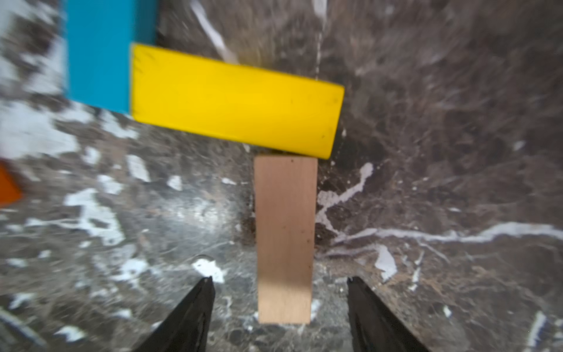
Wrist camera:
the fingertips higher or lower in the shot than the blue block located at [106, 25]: lower
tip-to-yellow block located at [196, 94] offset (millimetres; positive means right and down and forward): [-37, -79, 28]
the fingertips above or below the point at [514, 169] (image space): below
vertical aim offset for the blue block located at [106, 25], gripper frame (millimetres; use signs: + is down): -103
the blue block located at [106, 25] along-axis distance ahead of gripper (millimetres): 33
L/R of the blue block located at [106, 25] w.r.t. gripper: left
